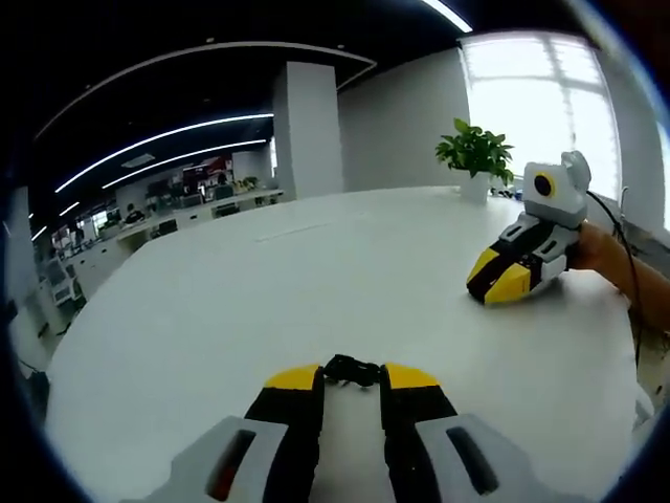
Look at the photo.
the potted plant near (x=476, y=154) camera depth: 0.71 m
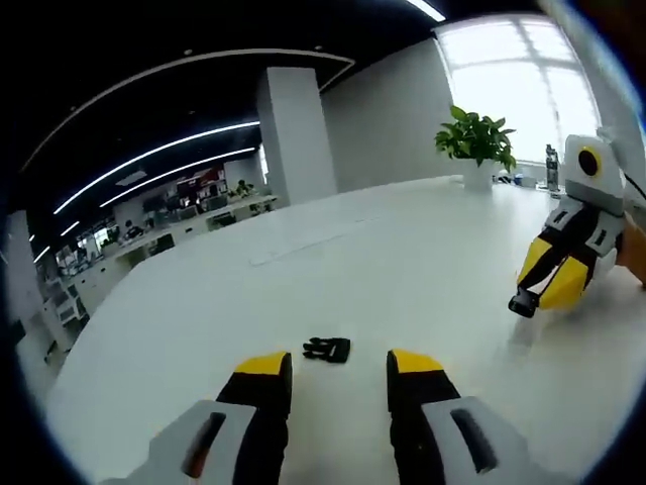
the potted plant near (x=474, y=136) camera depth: 0.61 m
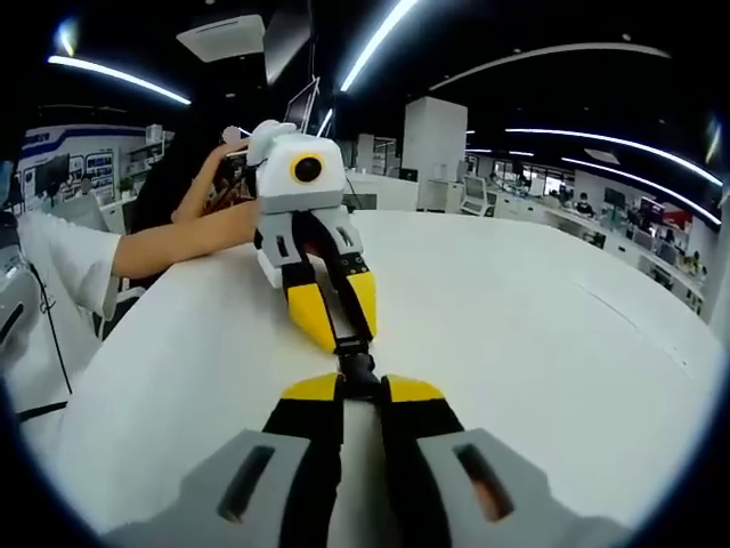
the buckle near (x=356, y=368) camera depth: 0.14 m
